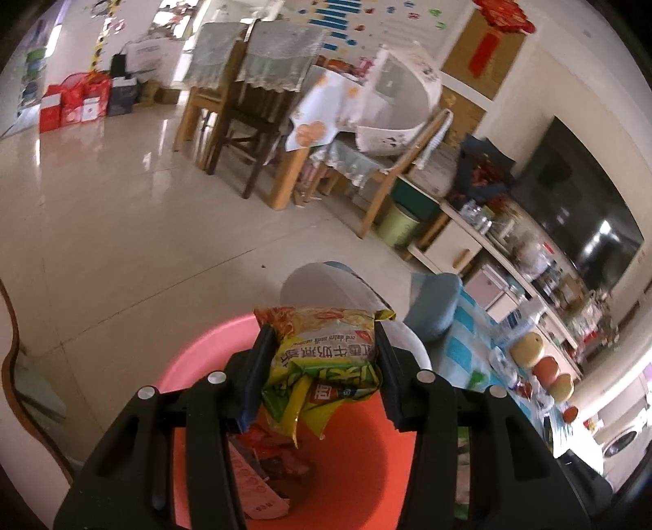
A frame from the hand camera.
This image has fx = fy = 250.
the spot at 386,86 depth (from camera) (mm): 970
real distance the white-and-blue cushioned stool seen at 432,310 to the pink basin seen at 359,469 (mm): 297
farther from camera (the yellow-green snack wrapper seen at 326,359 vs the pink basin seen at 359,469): pink basin
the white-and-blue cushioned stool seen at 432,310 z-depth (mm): 408
